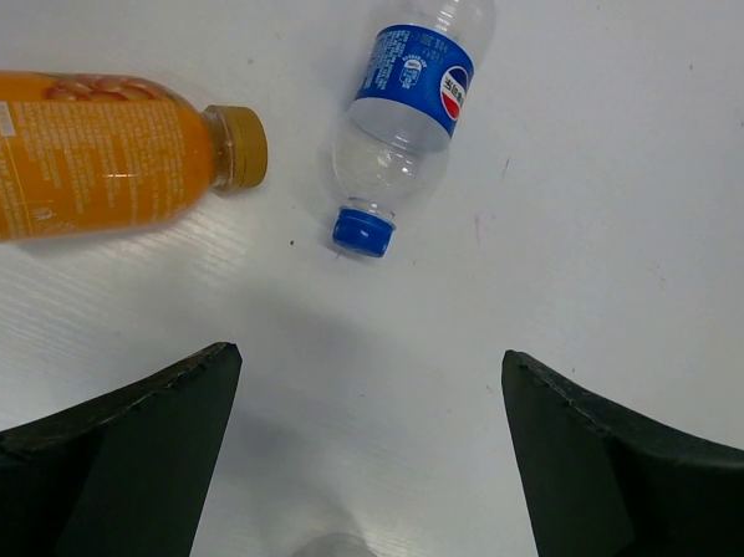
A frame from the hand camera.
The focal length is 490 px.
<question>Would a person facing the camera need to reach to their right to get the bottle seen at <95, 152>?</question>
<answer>Yes</answer>
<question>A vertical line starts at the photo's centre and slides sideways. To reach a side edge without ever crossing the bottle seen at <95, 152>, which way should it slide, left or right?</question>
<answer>Right</answer>
